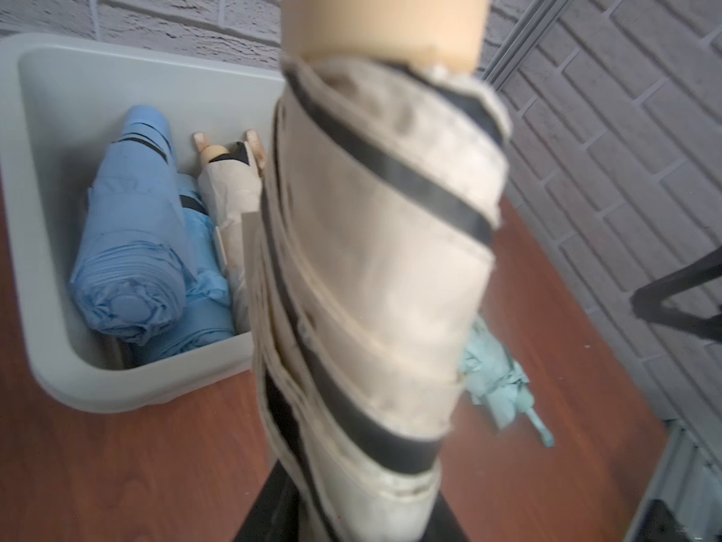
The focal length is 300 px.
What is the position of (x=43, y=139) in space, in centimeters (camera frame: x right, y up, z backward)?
(-18.1, 7.0, -16.7)

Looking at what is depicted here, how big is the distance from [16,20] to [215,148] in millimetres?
278

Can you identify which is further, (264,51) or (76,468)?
(264,51)

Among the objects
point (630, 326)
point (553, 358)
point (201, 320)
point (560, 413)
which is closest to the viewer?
point (201, 320)

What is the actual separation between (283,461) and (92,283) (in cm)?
13.4

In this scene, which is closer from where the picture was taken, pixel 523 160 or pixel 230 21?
pixel 230 21

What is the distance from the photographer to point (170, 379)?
12.2 cm

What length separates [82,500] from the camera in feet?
0.625

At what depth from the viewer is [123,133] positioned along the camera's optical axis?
0.671ft

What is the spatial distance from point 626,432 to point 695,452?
17.2 centimetres

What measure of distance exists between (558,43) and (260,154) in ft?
2.235

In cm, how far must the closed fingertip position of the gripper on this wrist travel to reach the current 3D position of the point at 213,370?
7.5

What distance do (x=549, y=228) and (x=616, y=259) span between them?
13.4 cm

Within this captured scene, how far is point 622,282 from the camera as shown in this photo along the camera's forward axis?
0.613 meters

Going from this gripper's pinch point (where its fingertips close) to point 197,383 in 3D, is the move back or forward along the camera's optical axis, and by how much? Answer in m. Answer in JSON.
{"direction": "forward", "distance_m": 0.039}

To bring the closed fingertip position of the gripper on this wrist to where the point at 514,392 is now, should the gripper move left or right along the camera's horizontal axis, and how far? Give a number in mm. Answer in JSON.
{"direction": "right", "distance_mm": 183}

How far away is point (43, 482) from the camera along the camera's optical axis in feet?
0.612

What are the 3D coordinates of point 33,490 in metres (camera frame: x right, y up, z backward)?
(-0.212, -0.132, -0.183)

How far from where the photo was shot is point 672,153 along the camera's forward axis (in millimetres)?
533

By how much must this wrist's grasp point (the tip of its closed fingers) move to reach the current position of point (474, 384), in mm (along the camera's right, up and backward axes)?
(131, -69, -253)

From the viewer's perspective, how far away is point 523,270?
1.898 ft

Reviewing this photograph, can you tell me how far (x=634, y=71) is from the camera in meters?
0.554

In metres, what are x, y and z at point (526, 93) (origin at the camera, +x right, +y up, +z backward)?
(0.363, 0.364, -0.693)

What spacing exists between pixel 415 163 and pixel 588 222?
756 millimetres

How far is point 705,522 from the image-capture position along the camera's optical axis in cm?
45.8

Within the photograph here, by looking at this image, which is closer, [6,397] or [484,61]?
[6,397]

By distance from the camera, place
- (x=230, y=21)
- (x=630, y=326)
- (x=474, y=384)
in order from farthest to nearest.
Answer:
(x=630, y=326), (x=230, y=21), (x=474, y=384)
